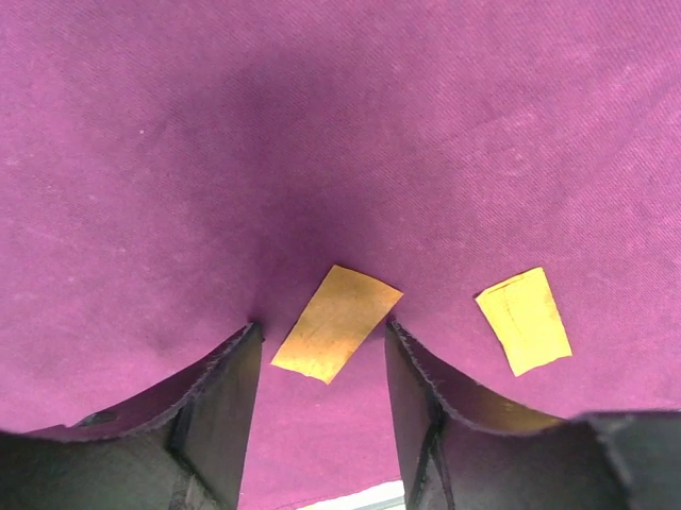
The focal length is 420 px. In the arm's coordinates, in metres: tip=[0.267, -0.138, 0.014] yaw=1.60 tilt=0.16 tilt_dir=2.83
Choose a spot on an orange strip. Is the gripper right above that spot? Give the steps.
Orange strip: pixel (337, 322)
Where the gripper would land: (324, 326)
Error right in the image ≈ 0.005 m
Error up in the image ≈ 0.002 m
Image right, in the arm's axes = (cos(yaw), sin(yaw)) = (cos(1.60), sin(1.60)) = (-0.029, 1.000)
Image up, in the arm's axes = (-sin(yaw), cos(yaw)) = (-1.000, -0.029)
Move = error right × image right + error up × image up = 0.005 × (-0.029, 1.000) + 0.002 × (-1.000, -0.029) = (-0.002, 0.005) m
Goal = tip + move = (0.267, -0.138) + (-0.002, 0.005) = (0.265, -0.133) m
Distance to move = √((-0.002)² + 0.005²) = 0.005 m
Lined up (within 0.02 m)? 0.005 < 0.02, so yes
